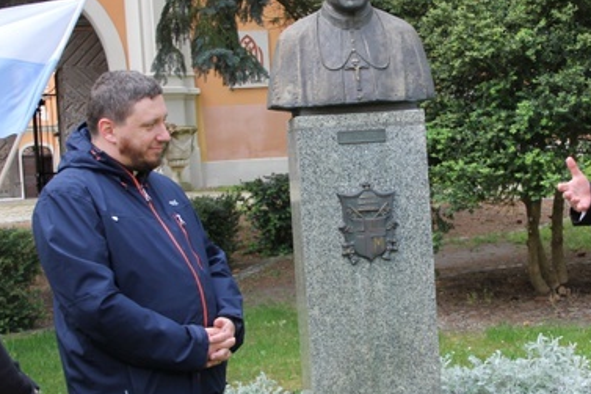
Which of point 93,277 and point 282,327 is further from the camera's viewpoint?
point 282,327

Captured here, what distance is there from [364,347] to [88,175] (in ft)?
7.70

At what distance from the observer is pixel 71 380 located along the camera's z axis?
13.0ft

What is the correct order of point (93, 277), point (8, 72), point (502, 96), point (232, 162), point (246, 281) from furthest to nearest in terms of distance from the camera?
1. point (232, 162)
2. point (246, 281)
3. point (502, 96)
4. point (8, 72)
5. point (93, 277)

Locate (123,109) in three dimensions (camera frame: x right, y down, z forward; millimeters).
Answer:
(-541, -276, 3973)

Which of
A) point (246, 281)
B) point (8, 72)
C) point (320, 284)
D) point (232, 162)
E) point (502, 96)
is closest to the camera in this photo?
point (320, 284)

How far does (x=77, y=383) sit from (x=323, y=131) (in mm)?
2298

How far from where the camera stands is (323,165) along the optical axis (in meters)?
5.90

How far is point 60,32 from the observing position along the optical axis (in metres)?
7.65

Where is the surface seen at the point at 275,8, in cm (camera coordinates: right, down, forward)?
(-28, -258, 1723)

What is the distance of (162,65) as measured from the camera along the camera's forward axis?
13180mm

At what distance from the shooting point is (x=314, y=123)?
5894 mm

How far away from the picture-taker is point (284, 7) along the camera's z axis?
593 inches

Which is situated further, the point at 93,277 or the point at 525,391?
the point at 525,391

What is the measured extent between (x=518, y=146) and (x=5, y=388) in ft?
23.2

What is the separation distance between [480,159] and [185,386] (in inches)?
238

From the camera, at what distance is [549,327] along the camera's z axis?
376 inches

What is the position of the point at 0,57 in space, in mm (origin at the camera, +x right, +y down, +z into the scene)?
(-1744, -827, 7533)

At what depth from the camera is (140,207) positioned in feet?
13.1

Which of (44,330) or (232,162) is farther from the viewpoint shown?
(232,162)

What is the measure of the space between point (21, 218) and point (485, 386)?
15.0 metres

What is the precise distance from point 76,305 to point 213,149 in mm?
20637

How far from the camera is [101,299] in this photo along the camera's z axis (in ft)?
12.2
